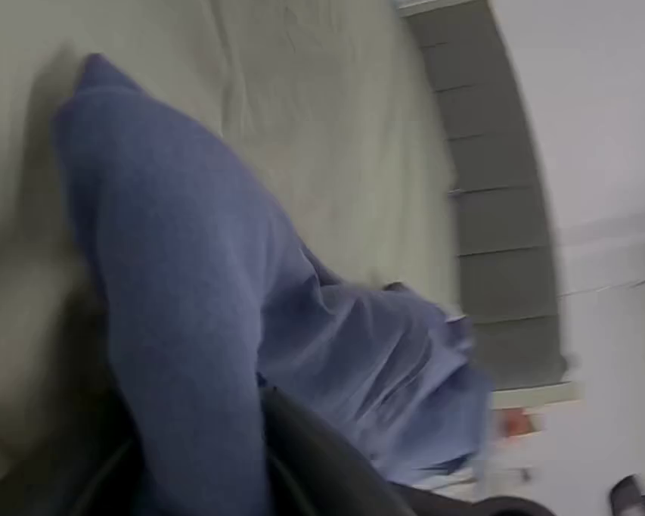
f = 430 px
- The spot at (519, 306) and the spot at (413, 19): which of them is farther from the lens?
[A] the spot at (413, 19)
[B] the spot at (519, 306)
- [A] the spot at (413, 19)
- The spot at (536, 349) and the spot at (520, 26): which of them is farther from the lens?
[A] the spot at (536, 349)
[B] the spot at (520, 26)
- [B] the spot at (520, 26)
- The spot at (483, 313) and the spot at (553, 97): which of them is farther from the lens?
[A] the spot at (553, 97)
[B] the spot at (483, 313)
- [A] the spot at (553, 97)
